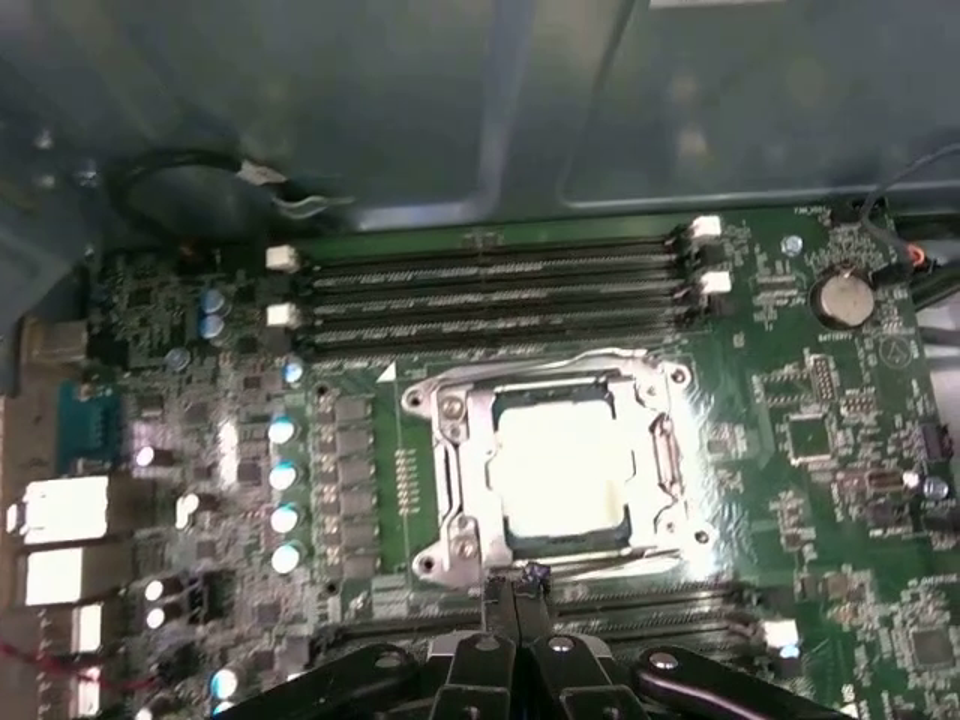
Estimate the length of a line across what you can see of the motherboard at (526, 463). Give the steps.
Physical span ≈ 31.2 cm
Edge pixels: (59, 463), (950, 463)
Apparent span = 950 - 59 = 891 px
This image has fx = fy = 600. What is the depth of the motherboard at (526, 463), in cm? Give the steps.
Depth = focal length · physical span / apparent span = 600 · 31.2 / 891 = 21.0 cm
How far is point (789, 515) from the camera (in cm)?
21.0
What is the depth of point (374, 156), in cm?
18.0
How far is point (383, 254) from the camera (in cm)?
21.8
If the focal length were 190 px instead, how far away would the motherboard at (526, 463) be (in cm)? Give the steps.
Depth = focal length · physical span / apparent span = 190 · 31.2 / 891 = 6.7 cm
